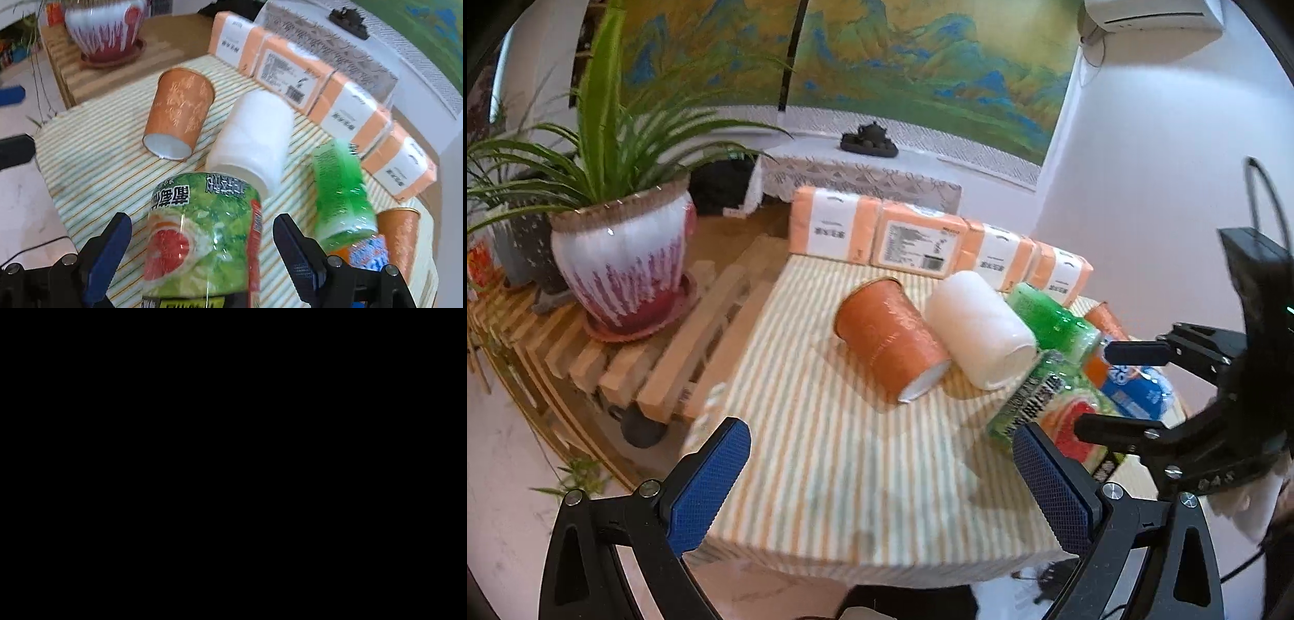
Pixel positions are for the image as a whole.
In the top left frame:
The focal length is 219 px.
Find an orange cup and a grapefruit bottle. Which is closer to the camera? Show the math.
Orange cup: pixel (179, 113), depth ≈ 20.7 cm
Grapefruit bottle: pixel (201, 248), depth ≈ 10.6 cm
Depths: 10.6 < 20.7
Closer: grapefruit bottle
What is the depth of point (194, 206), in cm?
12.0
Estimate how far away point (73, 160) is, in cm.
22.7
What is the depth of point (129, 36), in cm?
34.7
